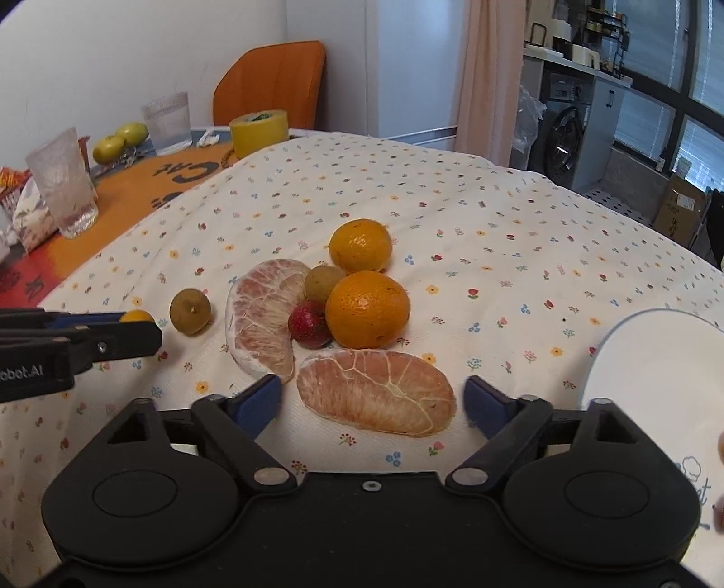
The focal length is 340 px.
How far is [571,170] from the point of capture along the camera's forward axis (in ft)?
5.260

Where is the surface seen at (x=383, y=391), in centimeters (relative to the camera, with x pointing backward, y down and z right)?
(-14.5, 4.1, 0.5)

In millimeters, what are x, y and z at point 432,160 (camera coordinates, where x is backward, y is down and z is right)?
(-372, -164, 72)

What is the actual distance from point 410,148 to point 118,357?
1.286 feet

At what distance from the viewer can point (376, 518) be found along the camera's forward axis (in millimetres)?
47

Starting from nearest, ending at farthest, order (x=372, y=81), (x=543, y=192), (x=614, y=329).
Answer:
(x=614, y=329) → (x=543, y=192) → (x=372, y=81)

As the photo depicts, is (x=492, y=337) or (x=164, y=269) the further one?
(x=164, y=269)

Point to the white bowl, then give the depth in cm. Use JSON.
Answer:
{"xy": [656, 362], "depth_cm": 13.8}

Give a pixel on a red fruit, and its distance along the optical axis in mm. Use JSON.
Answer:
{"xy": [309, 324], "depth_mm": 169}

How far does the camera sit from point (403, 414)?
0.141 metres

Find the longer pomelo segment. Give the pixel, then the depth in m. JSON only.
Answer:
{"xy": [260, 317], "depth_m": 0.176}

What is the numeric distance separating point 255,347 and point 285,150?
29.3cm

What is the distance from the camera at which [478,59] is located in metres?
0.814

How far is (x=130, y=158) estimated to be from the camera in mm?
466

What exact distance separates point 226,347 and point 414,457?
11.8 centimetres

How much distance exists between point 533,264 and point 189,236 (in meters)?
0.262

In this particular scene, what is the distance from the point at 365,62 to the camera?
72.3 cm

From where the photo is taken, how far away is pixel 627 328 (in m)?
0.137

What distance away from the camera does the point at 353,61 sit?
2.462 feet

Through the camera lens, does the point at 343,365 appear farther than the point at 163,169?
No
